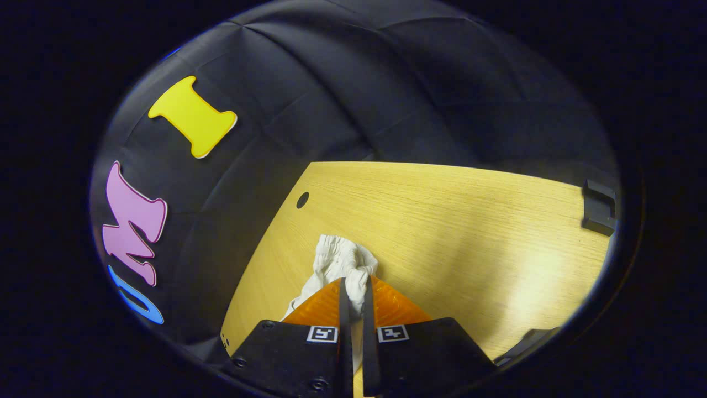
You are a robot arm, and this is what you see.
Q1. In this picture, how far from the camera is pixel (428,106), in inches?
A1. Maybe 15.4 in.

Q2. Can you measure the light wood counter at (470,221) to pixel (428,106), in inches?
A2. About 16.0 in.

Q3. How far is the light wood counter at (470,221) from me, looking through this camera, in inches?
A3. Depth: 6.3 in.

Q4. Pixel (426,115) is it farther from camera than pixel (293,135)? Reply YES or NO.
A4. NO.

